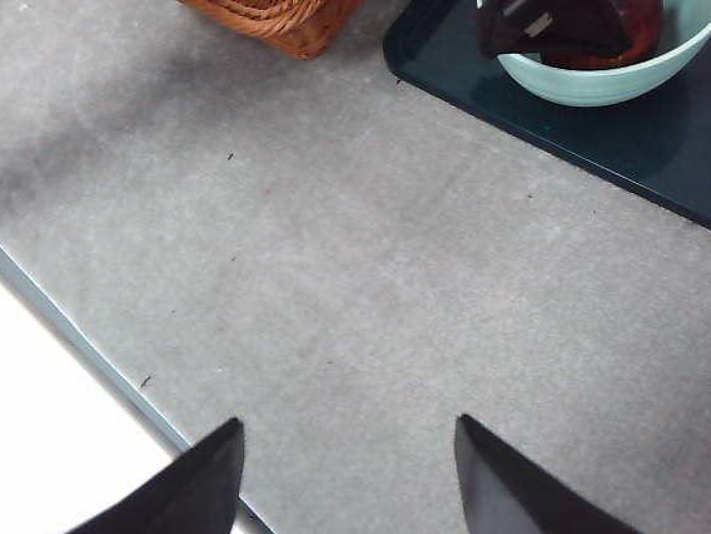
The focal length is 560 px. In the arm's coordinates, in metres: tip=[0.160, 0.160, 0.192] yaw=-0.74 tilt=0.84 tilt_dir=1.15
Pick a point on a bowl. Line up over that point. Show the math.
Bowl: pixel (598, 82)
Spot straight below the gripper: (463, 497)
Error right in the picture ≈ 0.085 m
Error up in the picture ≈ 0.179 m
Picture right, in the arm's axes = (cos(yaw), sin(yaw)) = (cos(-0.74), sin(-0.74)) = (0.738, -0.674)
Picture up, in the arm's axes = (-sin(yaw), cos(yaw)) = (0.674, 0.738)
Move = error right × picture right + error up × picture up = 0.085 × (0.738, -0.674) + 0.179 × (0.674, 0.738) = (0.183, 0.075) m
New position = tip + move = (0.160, 0.160) + (0.183, 0.075) = (0.343, 0.235) m
Length of the move = √(0.183² + 0.075²) = 0.198 m
Lined up to begin with (within 0.02 m)? 0.198 ≥ 0.02, so no
